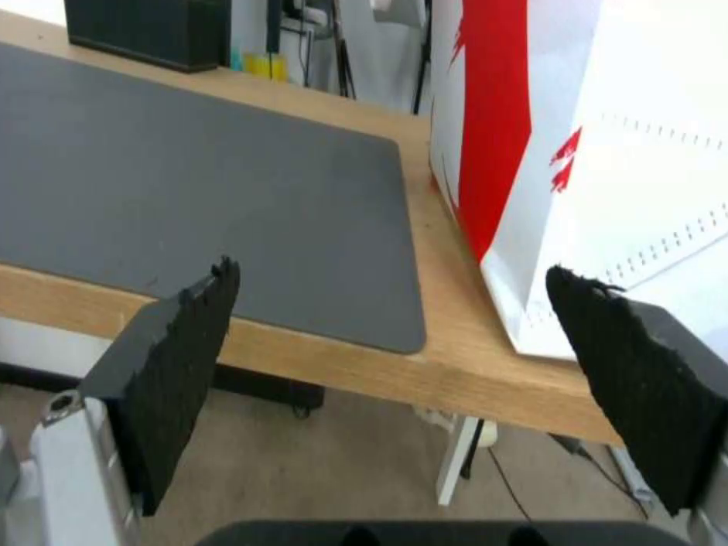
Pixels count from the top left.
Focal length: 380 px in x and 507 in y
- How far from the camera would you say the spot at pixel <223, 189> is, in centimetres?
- The spot at pixel <223, 189> sits about 30.5 centimetres away.
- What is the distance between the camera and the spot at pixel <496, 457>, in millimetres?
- Its depth is about 1218 millimetres.
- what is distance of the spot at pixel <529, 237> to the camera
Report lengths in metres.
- It's 0.195 metres away.
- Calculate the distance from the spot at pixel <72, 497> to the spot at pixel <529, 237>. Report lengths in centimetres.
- That's roughly 19.5 centimetres.
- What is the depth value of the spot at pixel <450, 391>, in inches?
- Looks like 7.5 inches.
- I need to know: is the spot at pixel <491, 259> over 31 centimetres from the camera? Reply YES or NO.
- NO
